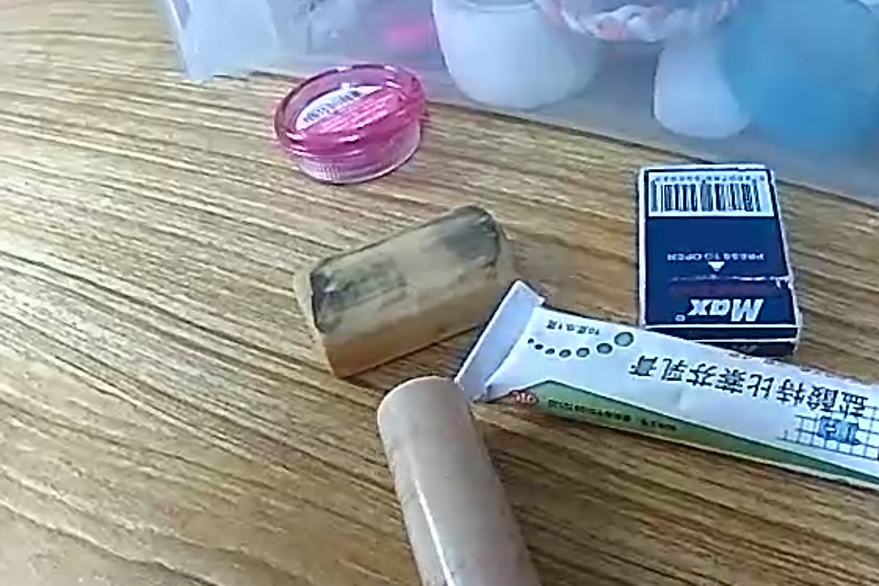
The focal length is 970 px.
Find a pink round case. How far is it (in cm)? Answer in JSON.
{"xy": [351, 118], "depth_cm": 21.3}
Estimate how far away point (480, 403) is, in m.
0.16
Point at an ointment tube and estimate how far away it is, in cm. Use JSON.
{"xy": [713, 398], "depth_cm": 14.4}
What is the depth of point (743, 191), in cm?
18.4
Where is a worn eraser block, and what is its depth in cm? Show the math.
Position in the image: (400, 284)
Edge pixels: (313, 329), (511, 254)
Size in the image = sqrt((511 - 313)^2 + (329 - 254)^2) = 212 px
Real size: about 3.8 cm
Distance = focal length * real size / size in the image = 970 * 3.8 / 212 = 17.4 cm
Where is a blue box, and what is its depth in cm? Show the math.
Position in the image: (713, 260)
Edge pixels: (636, 260), (790, 260)
Size in the image = 790 - 636 = 154 px
Real size: about 2.8 cm
Distance = focal length * real size / size in the image = 970 * 2.8 / 154 = 17.6 cm
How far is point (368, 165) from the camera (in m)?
0.21
